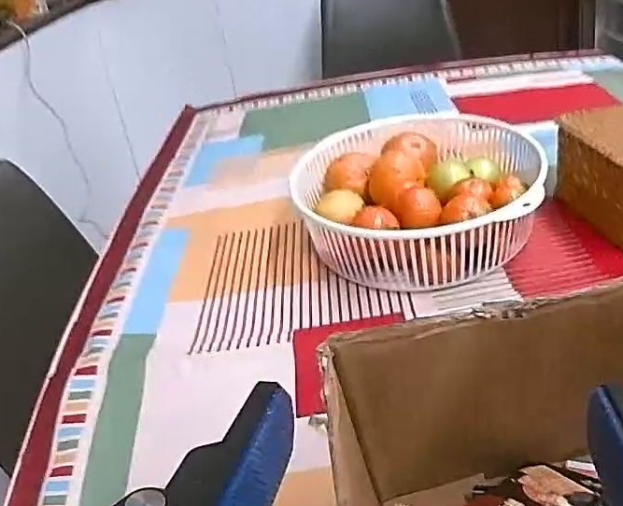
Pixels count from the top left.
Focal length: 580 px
Out of point (x=259, y=75) and point (x=302, y=335), which is closer in?
A) point (x=259, y=75)
B) point (x=302, y=335)
B
How much distance separates the camera from point (x=136, y=21)?
A) 53.5 centimeters
B) 96.9 centimeters
C) 175.5 centimeters
C
Which is farther from the spot the photo was taken from, point (x=247, y=479) or point (x=246, y=332)?
A) point (x=247, y=479)
B) point (x=246, y=332)
B
nearer the camera? point (x=596, y=175) or point (x=435, y=388)
A) point (x=596, y=175)
B) point (x=435, y=388)
B
Not the pixel distance, the real one: how far is point (x=136, y=21) from point (x=596, y=175)?
A) 447.8 centimeters
B) 274.3 centimeters
C) 168.0 centimeters
C
